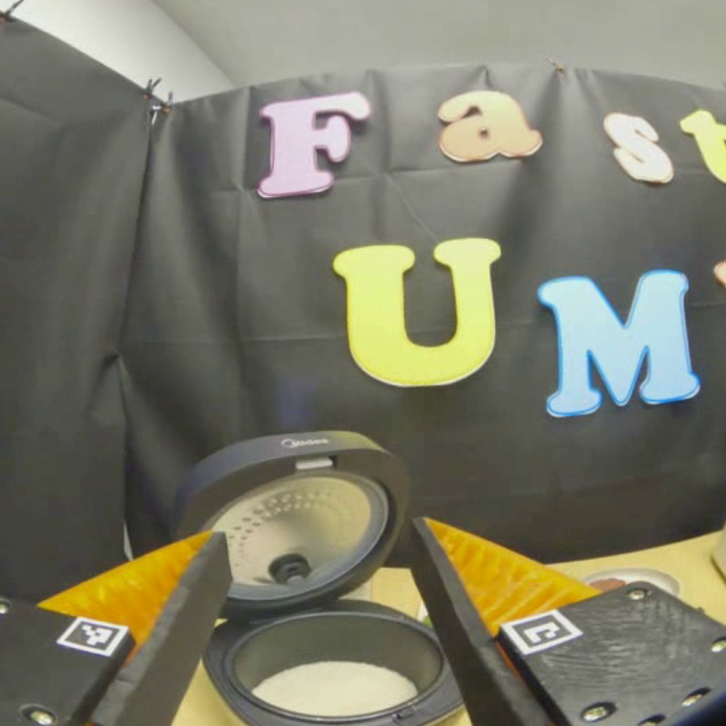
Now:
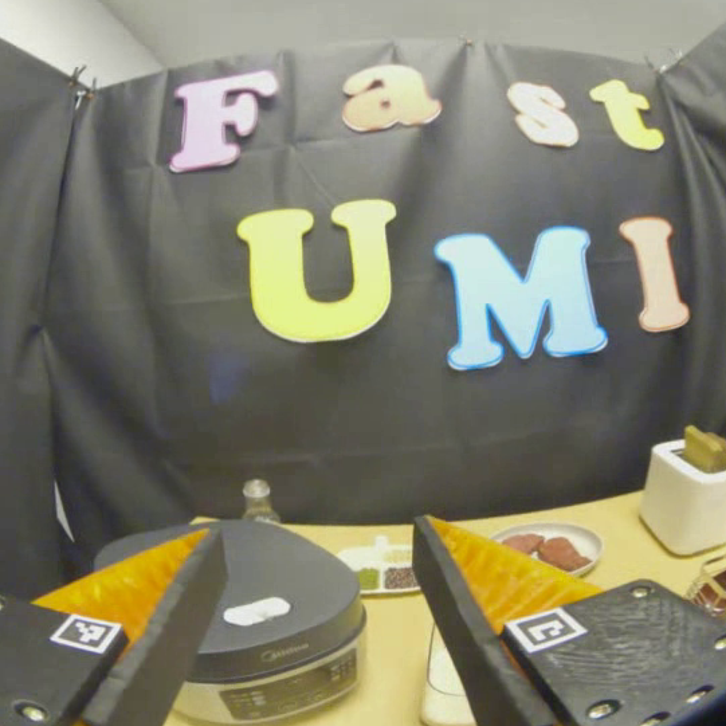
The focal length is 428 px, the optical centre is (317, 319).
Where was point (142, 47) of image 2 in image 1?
[213, 63]
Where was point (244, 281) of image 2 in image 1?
[341, 319]
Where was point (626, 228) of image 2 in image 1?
[719, 270]
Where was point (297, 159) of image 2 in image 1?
[394, 189]
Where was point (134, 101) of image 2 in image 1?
[215, 118]
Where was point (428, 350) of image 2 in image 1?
[528, 397]
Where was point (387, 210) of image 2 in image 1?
[491, 249]
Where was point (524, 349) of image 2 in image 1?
[621, 396]
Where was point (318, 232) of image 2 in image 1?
[419, 270]
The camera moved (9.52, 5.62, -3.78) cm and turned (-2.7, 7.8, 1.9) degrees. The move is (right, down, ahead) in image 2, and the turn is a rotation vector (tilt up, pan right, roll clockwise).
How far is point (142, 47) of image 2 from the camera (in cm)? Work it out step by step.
Match in image 1: (213, 63)
Lens distortion: too large to triangulate
Depth ≈ 246.4 cm
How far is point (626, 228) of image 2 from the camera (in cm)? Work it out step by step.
Match in image 1: (719, 270)
Lens distortion: too large to triangulate
Depth ≈ 84.7 cm
